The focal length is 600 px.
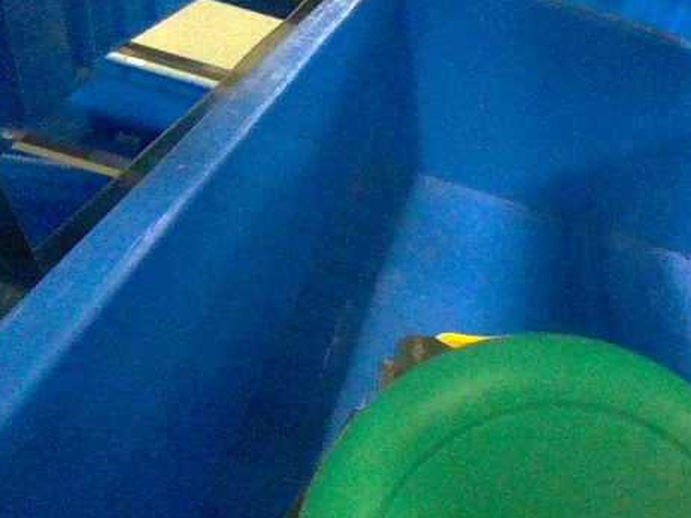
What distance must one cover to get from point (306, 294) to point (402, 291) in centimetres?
6.8

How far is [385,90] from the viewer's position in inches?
19.38

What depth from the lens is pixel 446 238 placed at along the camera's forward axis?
1.546 ft

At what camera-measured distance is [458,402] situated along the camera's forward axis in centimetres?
6.9

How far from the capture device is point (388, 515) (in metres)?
0.07

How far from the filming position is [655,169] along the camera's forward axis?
1.563 ft

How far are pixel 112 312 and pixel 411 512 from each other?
4.35 inches

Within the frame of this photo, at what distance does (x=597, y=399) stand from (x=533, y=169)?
468 mm

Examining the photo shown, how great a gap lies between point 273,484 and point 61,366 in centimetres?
18.4

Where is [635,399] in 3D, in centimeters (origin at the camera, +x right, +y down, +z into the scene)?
(3.4, 1.7, 6.6)

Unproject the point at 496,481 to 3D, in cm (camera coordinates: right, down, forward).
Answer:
(1.7, 2.6, 6.6)

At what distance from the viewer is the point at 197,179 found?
0.19 meters

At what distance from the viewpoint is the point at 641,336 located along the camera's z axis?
421mm

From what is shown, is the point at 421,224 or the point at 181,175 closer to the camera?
the point at 181,175

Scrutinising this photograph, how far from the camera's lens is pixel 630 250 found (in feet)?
1.64

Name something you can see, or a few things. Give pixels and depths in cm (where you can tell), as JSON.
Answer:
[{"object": "deep blue bin", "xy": [485, 150]}, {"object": "green button", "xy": [552, 499], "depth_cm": 6.4}]

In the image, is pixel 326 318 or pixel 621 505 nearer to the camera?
pixel 621 505

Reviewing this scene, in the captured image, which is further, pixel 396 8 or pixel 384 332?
pixel 396 8
